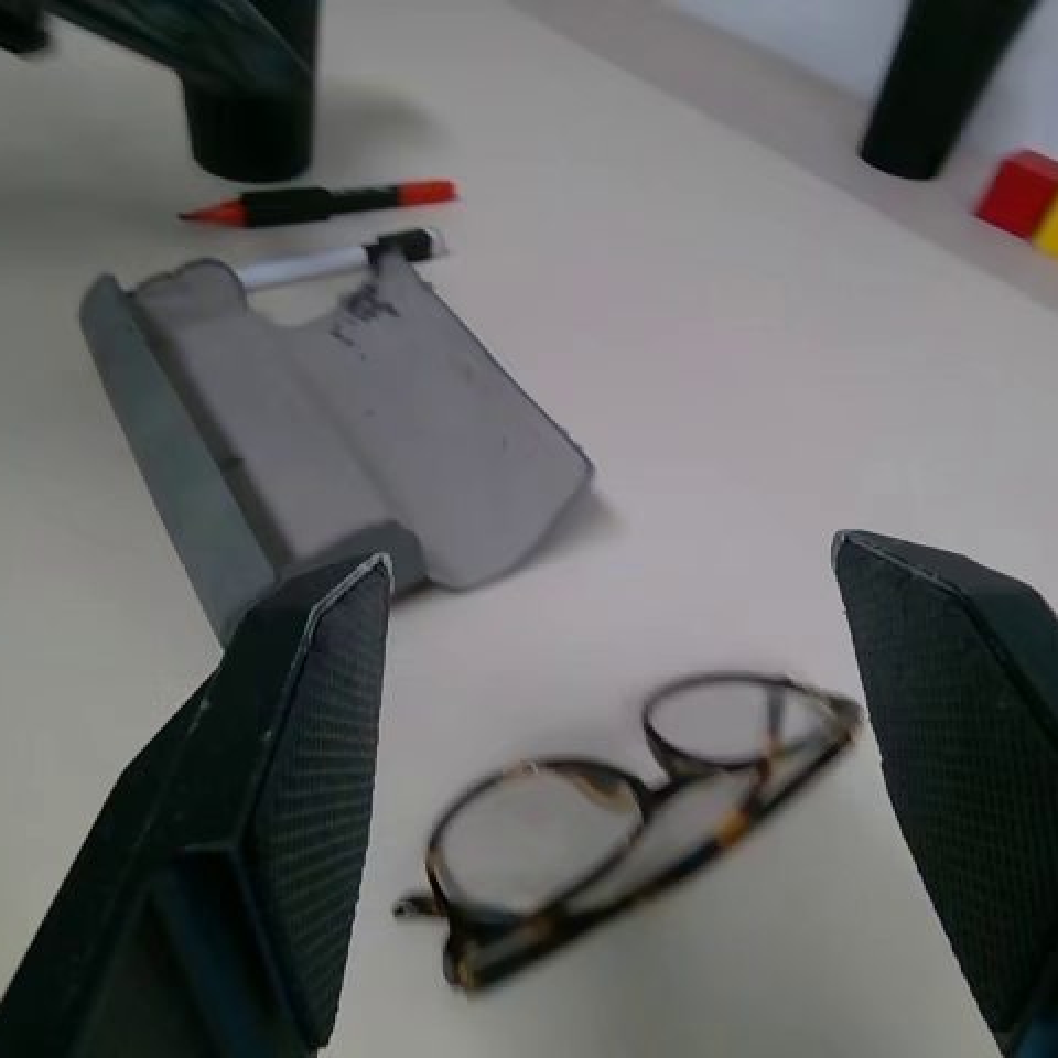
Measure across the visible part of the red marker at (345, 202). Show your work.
True size ≈ 13.3 cm
Opposite edges: (181, 216), (454, 193)
Size in the image = √((454 - 181)² + (216 - 193)²) = 274 px
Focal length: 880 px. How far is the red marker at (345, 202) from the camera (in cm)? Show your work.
Depth = focal length × true size / size in the image = 880 × 13.3 / 274 = 42.7 cm
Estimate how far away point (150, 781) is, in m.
0.061
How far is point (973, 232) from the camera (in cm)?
54.7
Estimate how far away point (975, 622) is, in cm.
7.2
